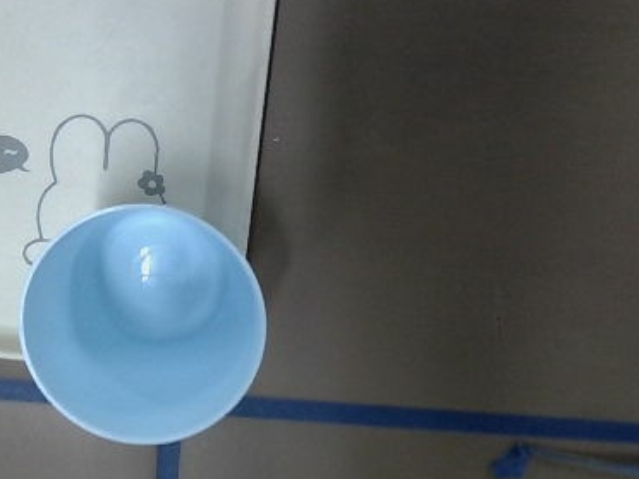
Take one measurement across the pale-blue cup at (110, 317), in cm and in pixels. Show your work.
Actual size ≈ 7.6 cm
Opposite edges: (22, 300), (263, 348)
Size in the image = √((263 - 22)² + (348 - 300)²) = 246 px
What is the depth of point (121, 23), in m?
0.300
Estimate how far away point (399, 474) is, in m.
0.359
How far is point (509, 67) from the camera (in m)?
0.315
